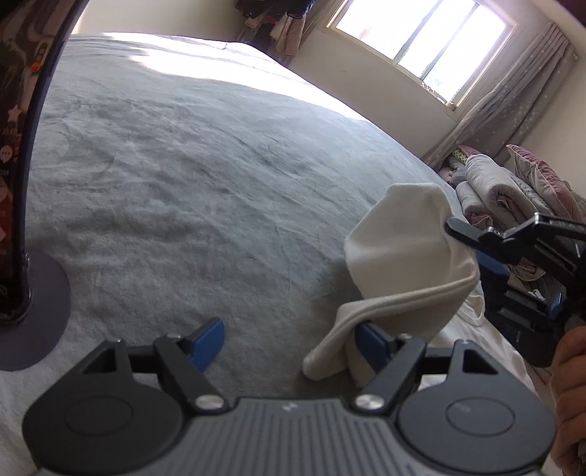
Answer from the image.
Measured from the camera, the spot at pixel (x=279, y=298) is 203 mm away.
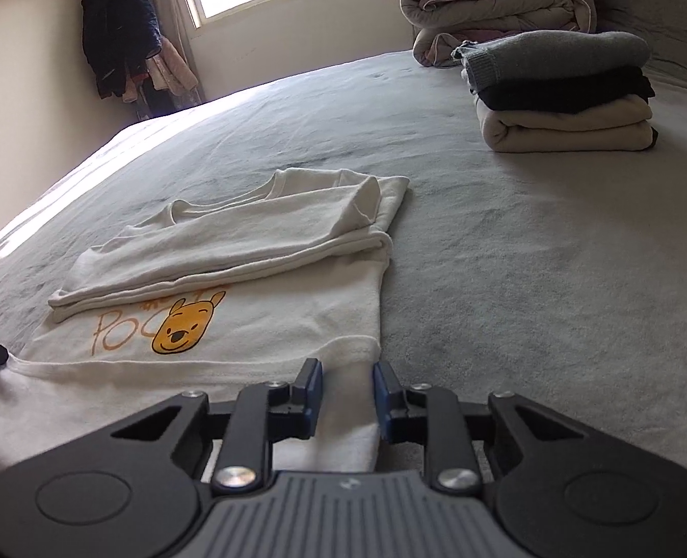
Measured from the camera, the spot at pixel (x=646, y=184) is 240 mm away.
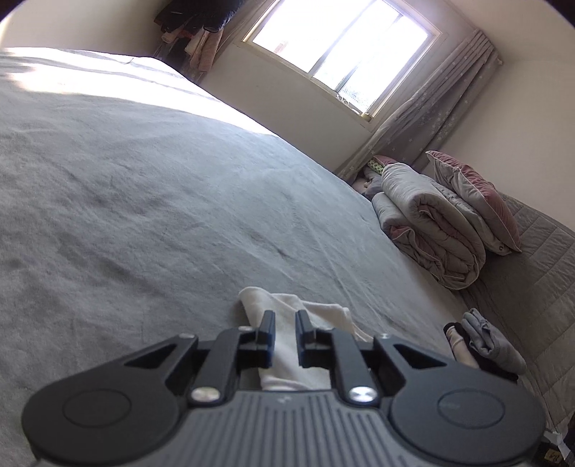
Measured from the camera, the spot at pixel (x=339, y=156) is 2321 mm away.
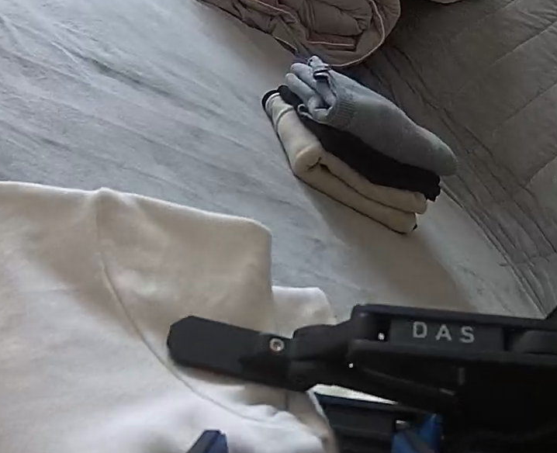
Measured from the camera, the spot at pixel (x=551, y=79) is 1074 mm away.
